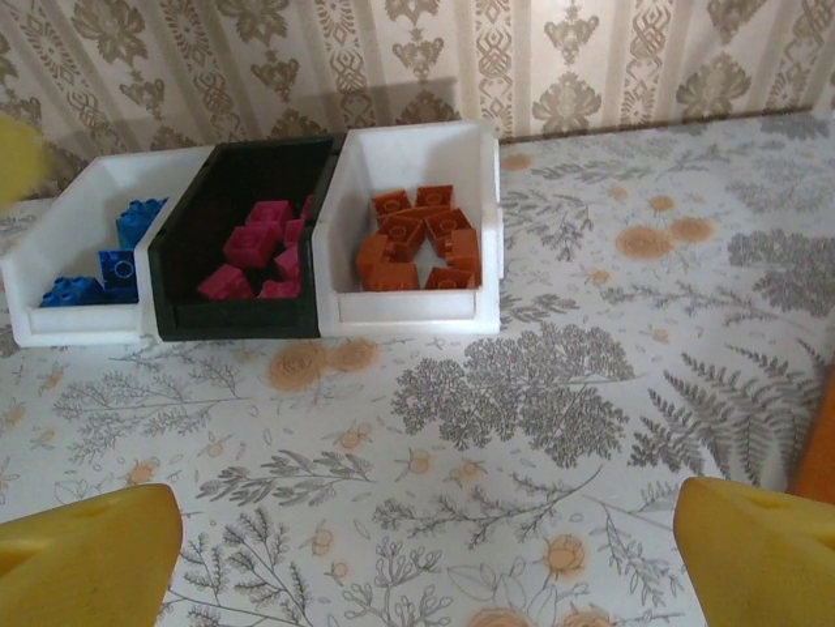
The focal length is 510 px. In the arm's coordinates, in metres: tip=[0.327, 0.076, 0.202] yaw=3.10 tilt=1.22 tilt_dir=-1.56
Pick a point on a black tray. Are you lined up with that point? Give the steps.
Black tray: at (228, 318)
Spot straight below the gripper: below the picture
Error right in the picture ~ -0.156 m
Error up in the picture ~ 0.207 m
Picture right, in the arm's axes = (cos(yaw), sin(yaw)) = (cos(3.10), sin(3.10)) = (-0.999, 0.042)
Picture up, in the arm's axes = (-sin(yaw), cos(yaw)) = (-0.042, -0.999)
Move = error right * picture right + error up * picture up = -0.156 * (-0.999, 0.042) + 0.207 * (-0.042, -0.999) = (0.147, -0.213) m
Goal = tip + move = (0.327, 0.076) + (0.147, -0.213) = (0.474, -0.137) m
Distance to move = sqrt(0.147**2 + (-0.213)**2) = 0.259 m
Lined up (within 0.02 m)? 0.259 >= 0.02, so no
